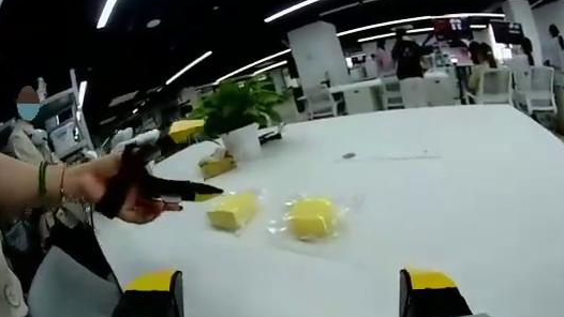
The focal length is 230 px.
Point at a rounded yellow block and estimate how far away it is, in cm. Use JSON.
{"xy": [312, 215], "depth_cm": 33.8}
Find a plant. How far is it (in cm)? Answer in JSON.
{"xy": [242, 103], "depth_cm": 80.3}
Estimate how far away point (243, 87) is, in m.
0.800
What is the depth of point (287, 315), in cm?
22.4
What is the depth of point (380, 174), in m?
0.475
